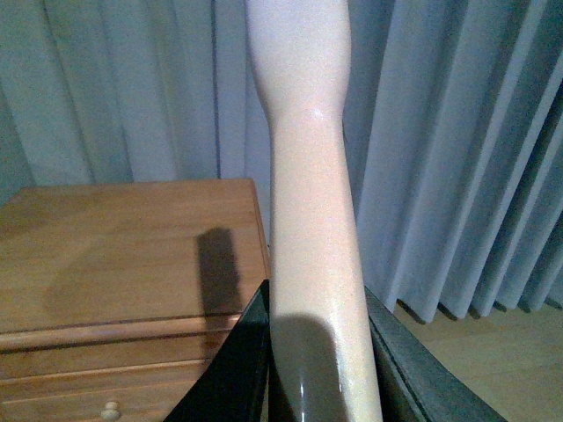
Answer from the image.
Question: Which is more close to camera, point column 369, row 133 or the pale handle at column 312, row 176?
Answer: pale handle at column 312, row 176

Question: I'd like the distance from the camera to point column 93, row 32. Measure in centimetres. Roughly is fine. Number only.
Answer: 63

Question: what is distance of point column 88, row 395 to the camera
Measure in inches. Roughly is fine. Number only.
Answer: 19

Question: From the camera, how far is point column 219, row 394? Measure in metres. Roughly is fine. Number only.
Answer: 0.06

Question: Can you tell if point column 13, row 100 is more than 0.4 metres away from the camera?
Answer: Yes.

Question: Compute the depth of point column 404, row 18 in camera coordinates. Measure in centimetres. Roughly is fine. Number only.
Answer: 65

